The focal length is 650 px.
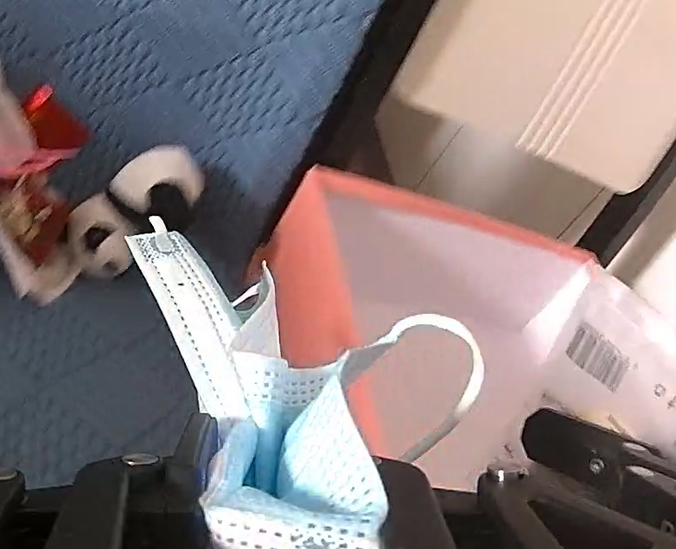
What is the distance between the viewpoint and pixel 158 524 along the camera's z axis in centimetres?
8.9

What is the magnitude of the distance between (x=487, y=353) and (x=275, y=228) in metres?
0.243

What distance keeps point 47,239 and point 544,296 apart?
1.505 ft

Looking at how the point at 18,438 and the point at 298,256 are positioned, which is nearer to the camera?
the point at 18,438

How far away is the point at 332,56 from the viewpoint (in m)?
0.418

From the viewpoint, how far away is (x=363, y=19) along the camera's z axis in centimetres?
40.3

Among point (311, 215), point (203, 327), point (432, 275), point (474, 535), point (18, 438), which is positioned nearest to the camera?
point (474, 535)

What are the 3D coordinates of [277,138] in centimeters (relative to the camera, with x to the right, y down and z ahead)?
(-4.2, -9.7, 45.6)

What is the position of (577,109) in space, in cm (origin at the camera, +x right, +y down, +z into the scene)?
(20.4, -13.7, 50.8)

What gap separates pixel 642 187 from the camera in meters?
0.586

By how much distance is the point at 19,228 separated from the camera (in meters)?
0.397

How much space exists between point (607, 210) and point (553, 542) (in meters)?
0.601

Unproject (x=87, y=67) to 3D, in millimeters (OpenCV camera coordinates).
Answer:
(-169, -144, 407)

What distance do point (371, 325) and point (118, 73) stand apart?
0.277m

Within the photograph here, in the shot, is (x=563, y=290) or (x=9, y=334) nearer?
(x=9, y=334)

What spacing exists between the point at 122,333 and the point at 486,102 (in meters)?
0.322

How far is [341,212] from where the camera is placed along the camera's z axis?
0.487 metres

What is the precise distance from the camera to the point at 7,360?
0.368 metres

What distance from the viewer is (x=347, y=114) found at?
1.480 ft

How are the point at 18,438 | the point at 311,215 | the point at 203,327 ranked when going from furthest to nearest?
the point at 311,215
the point at 18,438
the point at 203,327

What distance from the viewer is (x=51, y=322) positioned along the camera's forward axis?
0.405m
